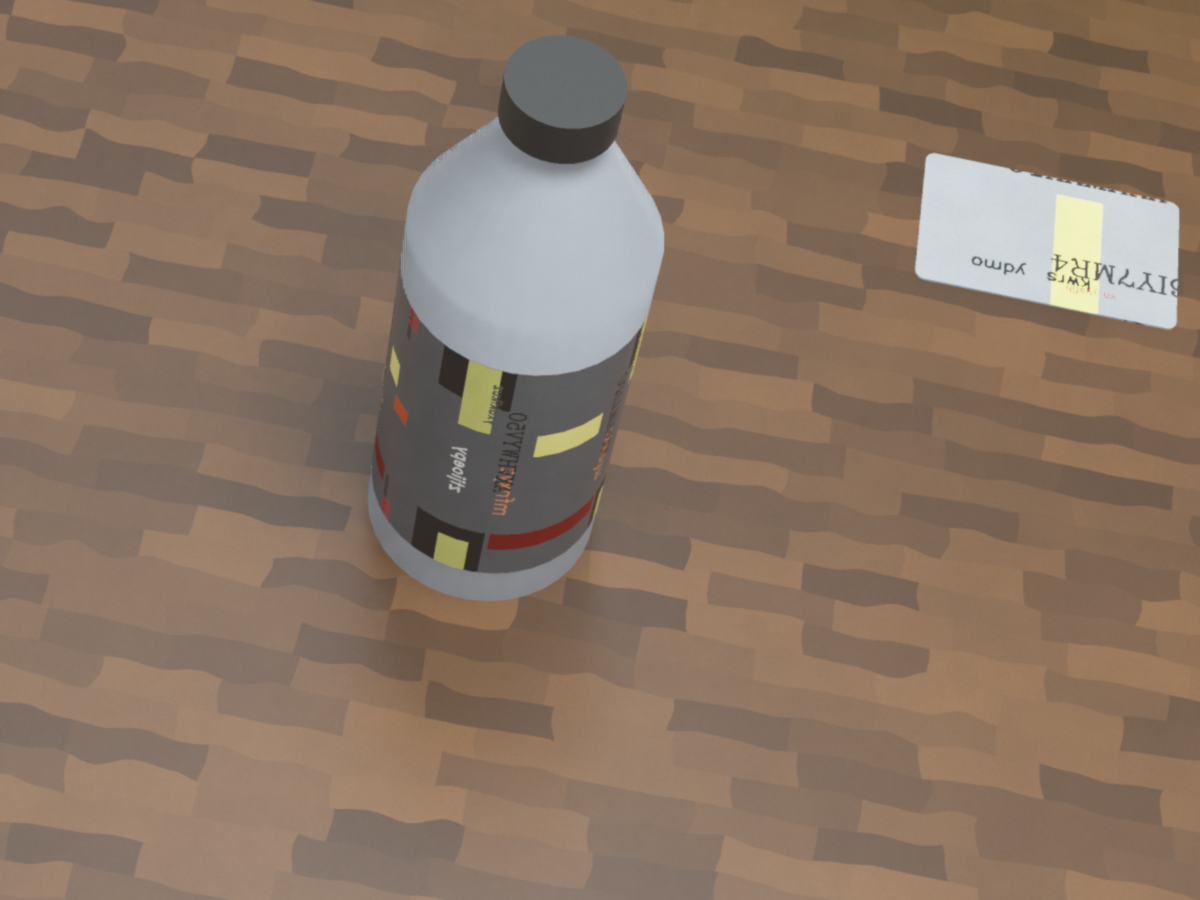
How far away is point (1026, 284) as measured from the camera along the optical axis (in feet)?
2.97

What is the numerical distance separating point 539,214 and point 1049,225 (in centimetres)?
28.2

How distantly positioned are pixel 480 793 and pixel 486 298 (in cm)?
15.0

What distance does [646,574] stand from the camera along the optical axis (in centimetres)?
82.1

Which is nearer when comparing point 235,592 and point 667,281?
point 235,592

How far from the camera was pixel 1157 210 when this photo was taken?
931 mm

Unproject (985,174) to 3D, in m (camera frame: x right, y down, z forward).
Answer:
(0.127, -0.091, 0.929)

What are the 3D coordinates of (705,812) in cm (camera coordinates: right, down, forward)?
(2.9, 10.0, 77.9)

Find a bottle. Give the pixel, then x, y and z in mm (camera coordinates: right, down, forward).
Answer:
(515, 333), at (-21, -29, 704)

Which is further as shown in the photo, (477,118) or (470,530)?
(477,118)

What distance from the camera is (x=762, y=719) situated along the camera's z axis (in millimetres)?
799

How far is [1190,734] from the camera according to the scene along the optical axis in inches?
32.16

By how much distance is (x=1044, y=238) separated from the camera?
3.008 feet

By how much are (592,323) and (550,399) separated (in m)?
0.03

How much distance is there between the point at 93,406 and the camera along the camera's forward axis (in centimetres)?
82.6

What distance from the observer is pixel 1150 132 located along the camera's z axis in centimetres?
95.2

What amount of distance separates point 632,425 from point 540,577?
0.07 meters
